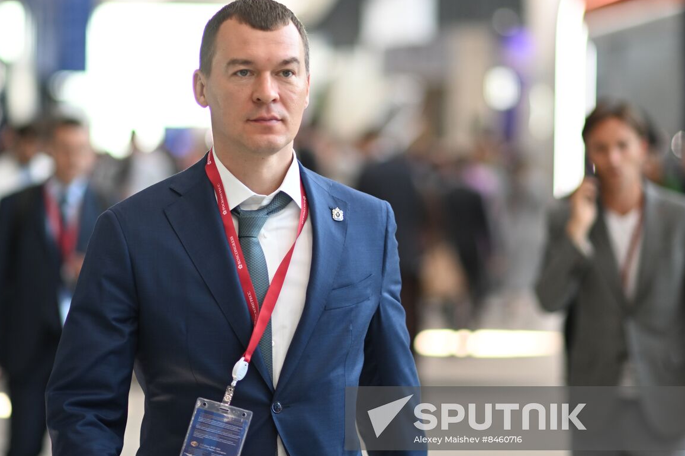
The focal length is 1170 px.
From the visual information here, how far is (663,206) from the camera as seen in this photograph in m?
3.87

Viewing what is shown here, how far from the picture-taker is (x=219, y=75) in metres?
2.27

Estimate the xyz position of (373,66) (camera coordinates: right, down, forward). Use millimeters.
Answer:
(1198, -6180, 44624)

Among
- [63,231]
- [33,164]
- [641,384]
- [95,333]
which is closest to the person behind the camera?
[95,333]

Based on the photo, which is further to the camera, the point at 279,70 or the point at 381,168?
the point at 381,168

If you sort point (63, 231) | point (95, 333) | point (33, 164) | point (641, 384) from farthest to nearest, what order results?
1. point (33, 164)
2. point (63, 231)
3. point (641, 384)
4. point (95, 333)

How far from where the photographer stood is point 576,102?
52.3 ft

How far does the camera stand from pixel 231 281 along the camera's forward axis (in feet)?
7.31

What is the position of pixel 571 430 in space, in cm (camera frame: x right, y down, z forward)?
(64, 57, 327)

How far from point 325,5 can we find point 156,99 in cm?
1426

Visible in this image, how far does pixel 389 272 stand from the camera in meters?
2.42

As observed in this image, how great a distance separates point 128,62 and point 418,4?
1071cm

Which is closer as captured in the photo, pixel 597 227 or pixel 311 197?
pixel 311 197

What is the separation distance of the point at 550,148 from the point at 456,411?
51.9 ft

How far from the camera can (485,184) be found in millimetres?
14868

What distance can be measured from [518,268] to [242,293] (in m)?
13.3

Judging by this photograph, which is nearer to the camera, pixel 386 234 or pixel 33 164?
pixel 386 234

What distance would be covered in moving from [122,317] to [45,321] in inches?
121

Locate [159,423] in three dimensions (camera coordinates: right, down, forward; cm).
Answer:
(-35, 38, 224)

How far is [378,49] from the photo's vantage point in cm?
4375

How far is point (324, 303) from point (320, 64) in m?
55.0

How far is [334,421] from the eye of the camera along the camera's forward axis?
2294 mm

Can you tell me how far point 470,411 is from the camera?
8.84 ft
